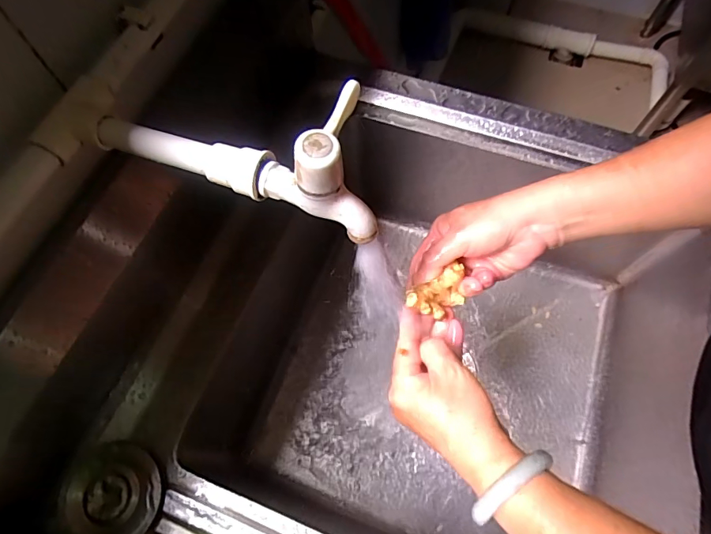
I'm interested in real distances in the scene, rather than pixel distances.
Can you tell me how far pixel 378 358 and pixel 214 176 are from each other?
463 millimetres

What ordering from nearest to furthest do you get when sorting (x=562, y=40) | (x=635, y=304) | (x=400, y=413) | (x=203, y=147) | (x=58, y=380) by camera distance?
(x=203, y=147) → (x=400, y=413) → (x=58, y=380) → (x=635, y=304) → (x=562, y=40)

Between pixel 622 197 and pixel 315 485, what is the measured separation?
1.665 ft

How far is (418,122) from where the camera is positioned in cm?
57.1

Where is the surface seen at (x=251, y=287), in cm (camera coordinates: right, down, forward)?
(-11.5, 2.3, 49.2)

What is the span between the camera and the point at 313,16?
2.166 feet

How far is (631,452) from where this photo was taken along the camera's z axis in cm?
52.6

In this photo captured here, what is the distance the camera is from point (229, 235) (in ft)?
1.543

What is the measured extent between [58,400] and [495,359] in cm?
55.4

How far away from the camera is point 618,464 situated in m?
0.544

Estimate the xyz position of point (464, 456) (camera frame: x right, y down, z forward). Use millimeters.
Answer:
(76, 133, 309)

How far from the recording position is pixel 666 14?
2059 millimetres

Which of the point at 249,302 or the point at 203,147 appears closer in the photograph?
the point at 203,147

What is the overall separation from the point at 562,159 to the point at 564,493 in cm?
40.3

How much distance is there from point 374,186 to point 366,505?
1.508 feet

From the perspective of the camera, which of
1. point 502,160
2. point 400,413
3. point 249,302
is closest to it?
point 400,413

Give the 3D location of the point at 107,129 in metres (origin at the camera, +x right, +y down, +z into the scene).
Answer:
(-0.169, -0.094, 0.301)

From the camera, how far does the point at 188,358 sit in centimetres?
45.6

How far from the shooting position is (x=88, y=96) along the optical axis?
31.2 centimetres

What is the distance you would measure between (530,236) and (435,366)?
13.8cm

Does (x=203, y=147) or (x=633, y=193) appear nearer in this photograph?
(x=203, y=147)

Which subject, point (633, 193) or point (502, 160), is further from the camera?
point (502, 160)

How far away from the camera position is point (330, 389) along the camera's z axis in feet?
2.162
